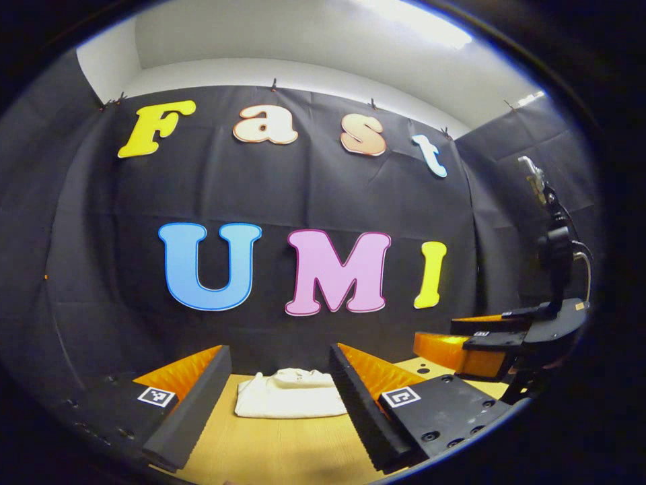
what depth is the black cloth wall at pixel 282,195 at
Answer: Around 0.673 m
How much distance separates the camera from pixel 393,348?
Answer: Around 0.783 m
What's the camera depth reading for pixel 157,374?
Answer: Around 0.067 m
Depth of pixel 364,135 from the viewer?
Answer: Around 0.768 m
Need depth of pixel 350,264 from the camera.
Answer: Around 0.715 m
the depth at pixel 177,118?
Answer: Around 0.565 m
